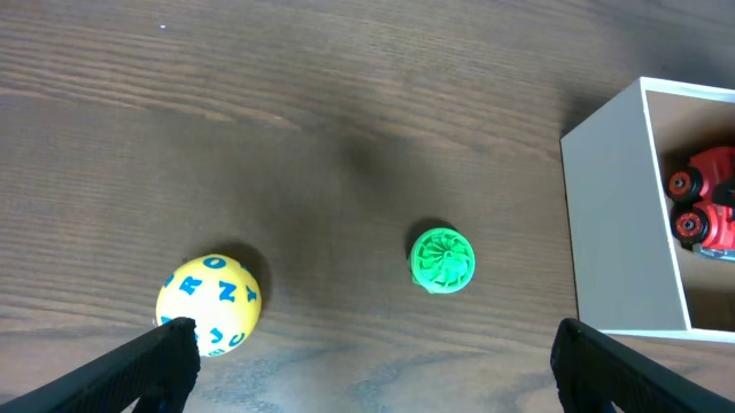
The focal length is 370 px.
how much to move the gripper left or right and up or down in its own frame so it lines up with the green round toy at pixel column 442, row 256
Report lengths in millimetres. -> right: 57 millimetres, then down: 92 millimetres
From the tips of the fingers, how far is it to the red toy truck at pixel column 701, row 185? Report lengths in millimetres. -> 396 millimetres
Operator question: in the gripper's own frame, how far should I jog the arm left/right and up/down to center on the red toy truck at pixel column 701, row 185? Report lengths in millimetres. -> right: 305 millimetres, then down: 59 millimetres
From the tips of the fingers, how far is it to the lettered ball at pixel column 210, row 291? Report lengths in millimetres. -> 169 millimetres
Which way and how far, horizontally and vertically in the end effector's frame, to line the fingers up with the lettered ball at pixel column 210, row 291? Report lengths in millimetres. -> left: 99 millimetres, then down: 77 millimetres
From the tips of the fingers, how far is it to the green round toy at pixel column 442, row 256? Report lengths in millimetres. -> 207 millimetres
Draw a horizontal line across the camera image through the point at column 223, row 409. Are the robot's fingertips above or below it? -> above
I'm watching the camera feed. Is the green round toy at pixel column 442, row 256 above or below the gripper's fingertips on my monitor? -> above
